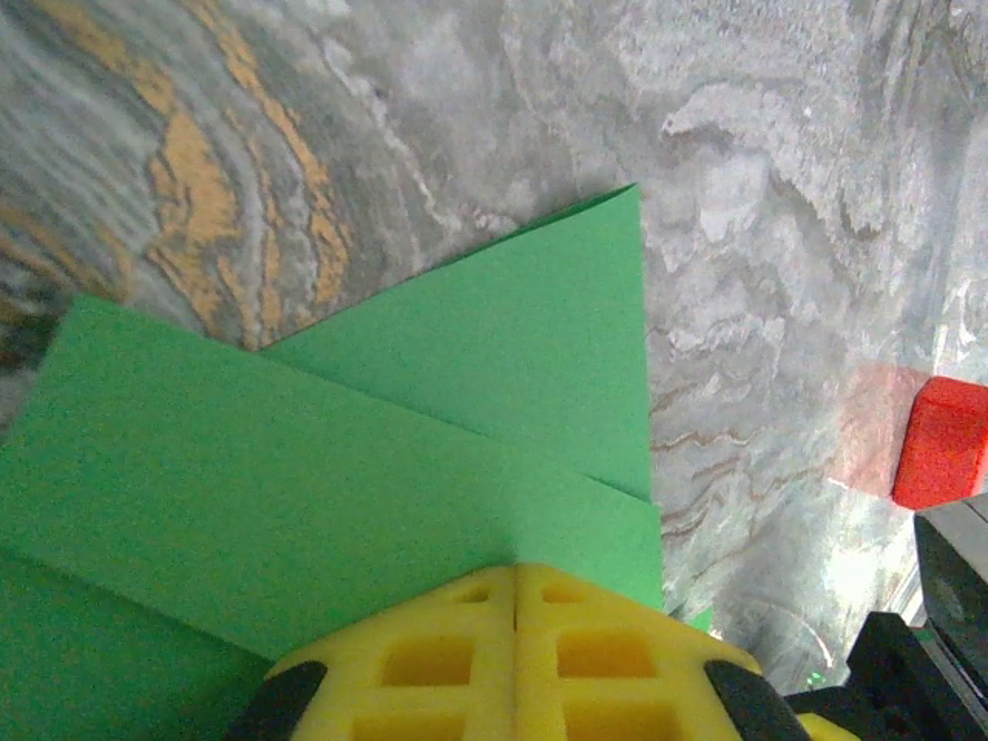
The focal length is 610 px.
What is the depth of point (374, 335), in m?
0.065
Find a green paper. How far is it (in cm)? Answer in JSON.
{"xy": [241, 494], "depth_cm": 5.7}
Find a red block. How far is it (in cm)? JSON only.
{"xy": [945, 448], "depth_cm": 27.2}
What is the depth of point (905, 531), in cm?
36.3
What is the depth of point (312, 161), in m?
0.055
